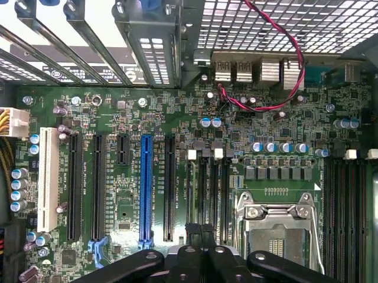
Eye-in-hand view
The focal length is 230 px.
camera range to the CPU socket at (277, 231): 20.7 cm
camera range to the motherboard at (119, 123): 20.7 cm
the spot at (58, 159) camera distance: 20.2 cm
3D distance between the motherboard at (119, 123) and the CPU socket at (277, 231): 17.1 cm
